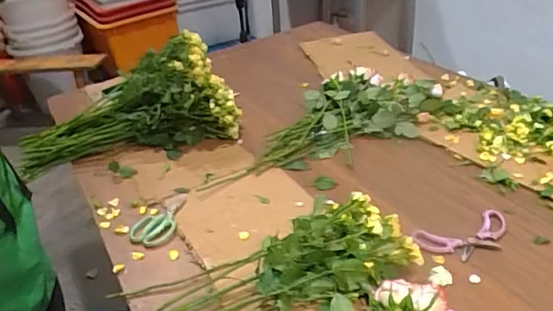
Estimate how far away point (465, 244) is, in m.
0.936
